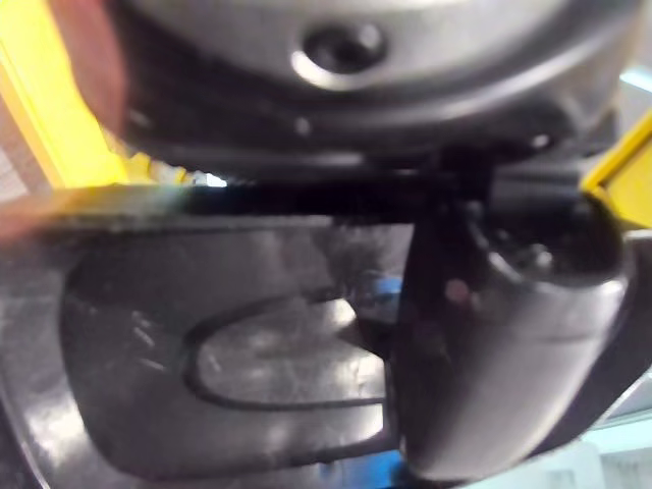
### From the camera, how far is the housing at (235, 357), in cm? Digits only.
11.2

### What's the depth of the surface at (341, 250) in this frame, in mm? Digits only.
96

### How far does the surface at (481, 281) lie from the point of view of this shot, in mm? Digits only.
48

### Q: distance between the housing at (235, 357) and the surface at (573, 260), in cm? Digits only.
10.5

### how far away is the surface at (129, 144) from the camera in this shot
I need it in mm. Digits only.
55

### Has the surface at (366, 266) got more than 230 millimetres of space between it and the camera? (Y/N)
N

